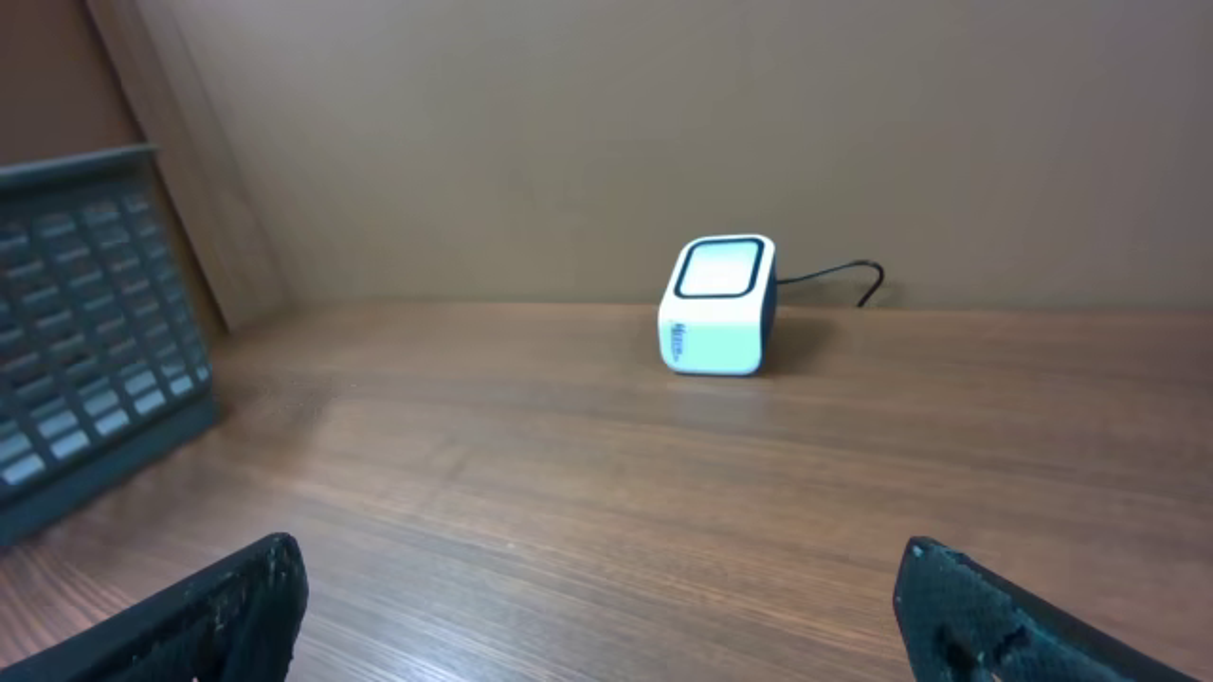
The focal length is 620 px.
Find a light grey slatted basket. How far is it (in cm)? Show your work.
Position in the image: (107, 398)
Edge pixels: (108, 152), (108, 485)
Size in the image = 485 - 152 = 333 px
Real size ≈ 30.8 cm
Depth = focal length * real size / size in the image = 620 * 30.8 / 333 = 57.3 cm
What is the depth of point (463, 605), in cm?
35.1
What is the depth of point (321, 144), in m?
0.873
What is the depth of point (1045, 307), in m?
0.532
